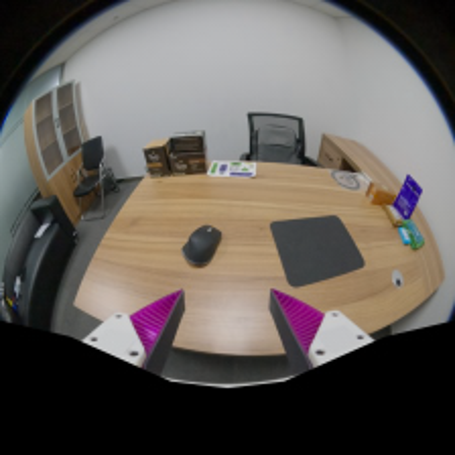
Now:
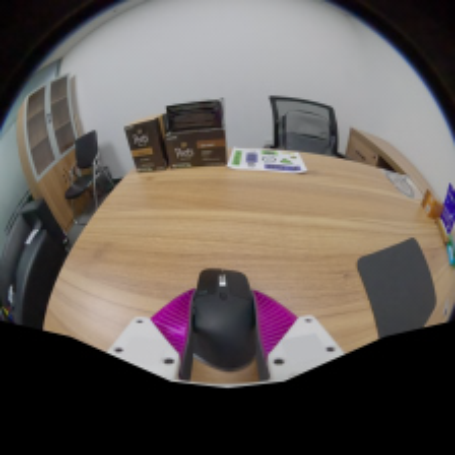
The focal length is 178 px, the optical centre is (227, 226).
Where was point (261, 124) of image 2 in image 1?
[245, 133]
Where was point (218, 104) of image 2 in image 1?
[200, 138]
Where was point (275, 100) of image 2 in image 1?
[251, 116]
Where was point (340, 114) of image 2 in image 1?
[317, 121]
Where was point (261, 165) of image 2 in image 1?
[227, 173]
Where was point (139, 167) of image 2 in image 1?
[152, 174]
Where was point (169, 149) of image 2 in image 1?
[171, 163]
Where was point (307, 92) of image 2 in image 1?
[286, 102]
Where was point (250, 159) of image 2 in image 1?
[222, 169]
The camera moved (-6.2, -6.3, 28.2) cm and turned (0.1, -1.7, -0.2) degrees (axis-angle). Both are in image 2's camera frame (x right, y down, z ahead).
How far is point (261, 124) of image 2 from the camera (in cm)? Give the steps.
In image 1: (245, 133)
Lens distortion: too large to triangulate
Depth ≈ 140.2 cm
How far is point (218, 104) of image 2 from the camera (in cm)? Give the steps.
In image 1: (200, 138)
Lens distortion: too large to triangulate
Depth ≈ 32.3 cm
